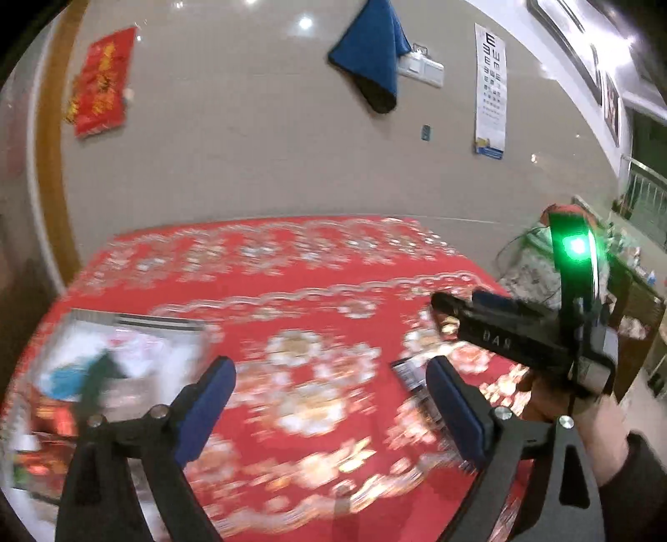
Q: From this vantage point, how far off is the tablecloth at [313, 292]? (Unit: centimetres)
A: Around 36 cm
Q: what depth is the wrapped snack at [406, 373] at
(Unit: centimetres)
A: Around 25 cm
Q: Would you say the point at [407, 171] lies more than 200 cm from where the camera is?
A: No
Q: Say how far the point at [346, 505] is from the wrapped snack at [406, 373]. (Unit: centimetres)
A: Around 15 cm
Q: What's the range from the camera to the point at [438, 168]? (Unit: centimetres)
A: Around 68 cm
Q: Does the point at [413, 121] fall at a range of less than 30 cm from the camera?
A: No
